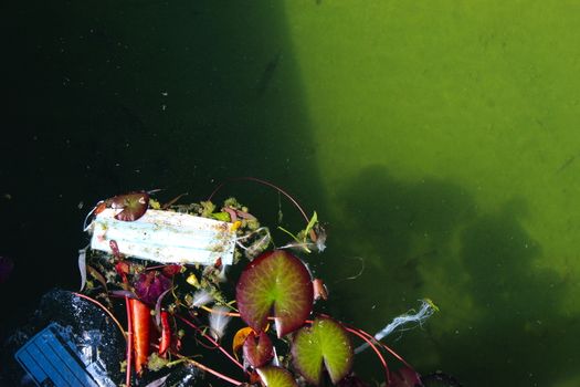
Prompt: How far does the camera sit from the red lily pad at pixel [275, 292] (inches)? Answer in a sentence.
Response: It's about 35.2 inches away.

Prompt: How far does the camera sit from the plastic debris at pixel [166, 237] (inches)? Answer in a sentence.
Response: It's about 37.8 inches away.

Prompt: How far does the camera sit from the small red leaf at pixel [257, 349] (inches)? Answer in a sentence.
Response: It's about 36.1 inches away.

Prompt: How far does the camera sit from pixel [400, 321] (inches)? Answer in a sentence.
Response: It's about 39.4 inches away.

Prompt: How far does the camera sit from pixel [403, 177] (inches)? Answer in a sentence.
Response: It's about 40.0 inches away.

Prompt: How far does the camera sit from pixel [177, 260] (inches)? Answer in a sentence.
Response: It's about 37.8 inches away.

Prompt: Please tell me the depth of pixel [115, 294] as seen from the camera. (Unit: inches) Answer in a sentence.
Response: Pixel [115, 294] sits about 37.6 inches away.

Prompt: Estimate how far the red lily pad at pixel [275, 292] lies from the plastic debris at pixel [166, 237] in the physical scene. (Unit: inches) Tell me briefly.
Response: Best guess: 6.5 inches.

